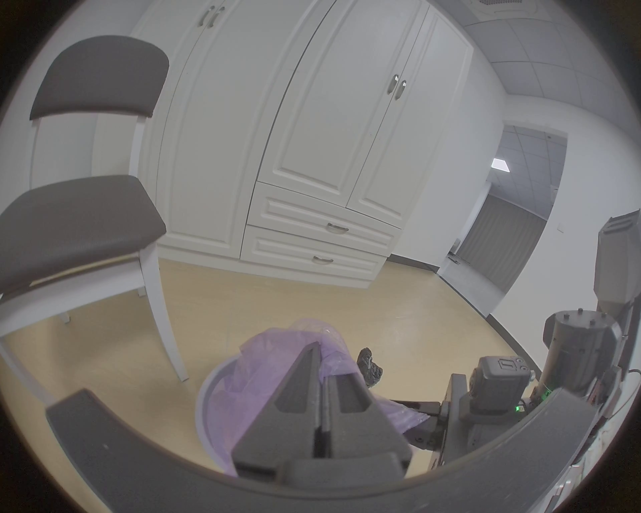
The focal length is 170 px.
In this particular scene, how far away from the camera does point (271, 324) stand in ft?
2.053

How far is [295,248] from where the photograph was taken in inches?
31.92

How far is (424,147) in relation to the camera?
0.690 metres

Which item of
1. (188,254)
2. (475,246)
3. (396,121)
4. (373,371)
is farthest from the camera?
(475,246)

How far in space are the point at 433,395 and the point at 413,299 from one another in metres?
0.800

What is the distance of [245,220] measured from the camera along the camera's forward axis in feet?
2.209

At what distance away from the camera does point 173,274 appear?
24.04 inches

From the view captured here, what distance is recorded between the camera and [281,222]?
72.1 centimetres

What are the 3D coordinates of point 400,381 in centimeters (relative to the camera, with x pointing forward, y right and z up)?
(56.2, 32.0, -49.7)

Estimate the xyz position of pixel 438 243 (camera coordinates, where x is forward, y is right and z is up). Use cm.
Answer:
(190.2, 146.9, 17.5)

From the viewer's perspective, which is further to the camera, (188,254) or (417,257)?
(417,257)

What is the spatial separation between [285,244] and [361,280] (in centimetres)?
53.0

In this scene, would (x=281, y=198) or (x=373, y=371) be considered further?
(x=281, y=198)

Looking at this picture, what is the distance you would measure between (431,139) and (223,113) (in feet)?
3.061

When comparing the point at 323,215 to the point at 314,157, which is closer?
the point at 314,157

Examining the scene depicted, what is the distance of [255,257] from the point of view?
0.781 m

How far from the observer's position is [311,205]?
2.335 feet

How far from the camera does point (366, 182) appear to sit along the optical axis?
72.7 cm

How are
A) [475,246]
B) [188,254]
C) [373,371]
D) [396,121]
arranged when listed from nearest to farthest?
1. [373,371]
2. [396,121]
3. [188,254]
4. [475,246]

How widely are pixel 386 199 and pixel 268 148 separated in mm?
580

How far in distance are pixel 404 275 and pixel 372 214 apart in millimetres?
1082

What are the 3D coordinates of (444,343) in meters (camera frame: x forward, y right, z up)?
(0.866, 0.777, -0.535)

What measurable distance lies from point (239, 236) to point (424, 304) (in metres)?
1.386
